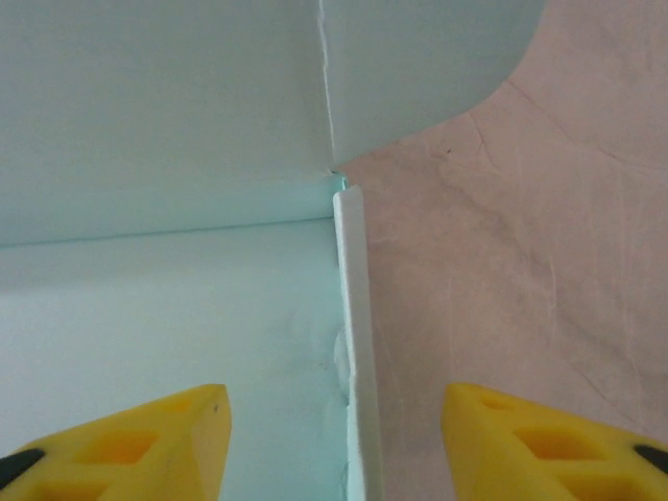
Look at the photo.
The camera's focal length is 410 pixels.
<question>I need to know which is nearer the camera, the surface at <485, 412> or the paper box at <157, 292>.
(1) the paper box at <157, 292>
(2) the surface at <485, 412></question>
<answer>2</answer>
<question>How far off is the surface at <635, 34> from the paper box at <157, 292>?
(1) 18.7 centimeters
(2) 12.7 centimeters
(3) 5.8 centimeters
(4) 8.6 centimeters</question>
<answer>1</answer>
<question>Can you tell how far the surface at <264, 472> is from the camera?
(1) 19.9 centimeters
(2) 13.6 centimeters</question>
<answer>2</answer>
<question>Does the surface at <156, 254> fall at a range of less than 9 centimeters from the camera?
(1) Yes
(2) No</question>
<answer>2</answer>
